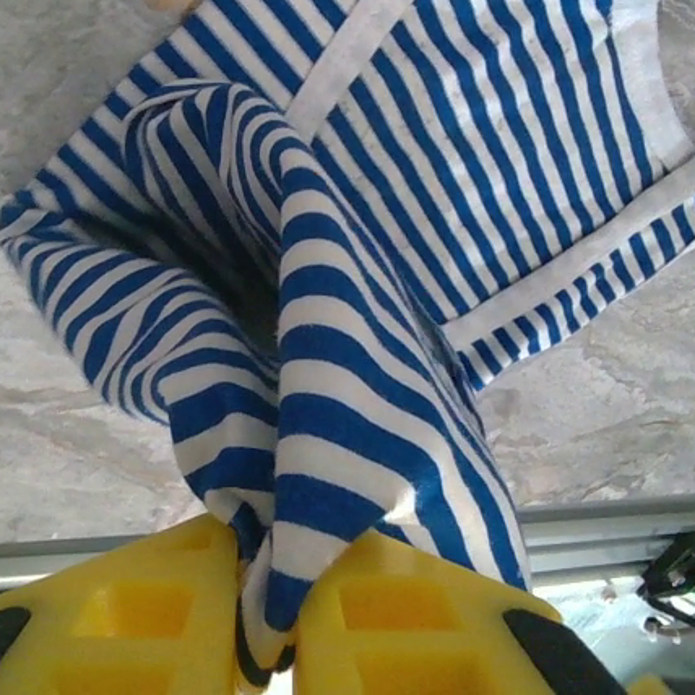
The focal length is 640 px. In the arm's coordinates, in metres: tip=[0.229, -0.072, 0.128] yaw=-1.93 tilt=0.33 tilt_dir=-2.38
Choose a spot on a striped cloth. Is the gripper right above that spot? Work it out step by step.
Striped cloth: at (405, 142)
Where the gripper would land: (153, 228)
Error right in the image ≈ 0.082 m
Error up in the image ≈ 0.013 m
Image right, in the arm's axes = (cos(yaw), sin(yaw)) = (cos(-1.93), sin(-1.93)) = (-0.352, -0.936)
Image up, in the arm's axes = (-sin(yaw), cos(yaw)) = (0.936, -0.352)
Move = error right × image right + error up × image up = 0.082 × (-0.352, -0.936) + 0.013 × (0.936, -0.352) = (-0.017, -0.081) m
Target = tip + move = (0.229, -0.072) + (-0.017, -0.081) = (0.212, -0.153) m
Distance to move = √((-0.017)² + (-0.081)²) = 0.083 m
Lined up (within 0.02 m)? 0.083 ≥ 0.02, so no
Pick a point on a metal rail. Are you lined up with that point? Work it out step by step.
Metal rail: at (585, 541)
Where the gripper would land: (153, 228)
Error right in the image ≈ 0.257 m
Error up in the image ≈ -0.276 m
Image right, in the arm's axes = (cos(yaw), sin(yaw)) = (cos(-1.93), sin(-1.93)) = (-0.352, -0.936)
Image up, in the arm's axes = (-sin(yaw), cos(yaw)) = (0.936, -0.352)
Move = error right × image right + error up × image up = 0.257 × (-0.352, -0.936) + (-0.276) × (0.936, -0.352) = (-0.349, -0.143) m
Target = tip + move = (0.229, -0.072) + (-0.349, -0.143) = (-0.120, -0.215) m
Distance to move = √((-0.349)² + (-0.143)²) = 0.377 m
Lined up (within 0.02 m)? 0.377 ≥ 0.02, so no
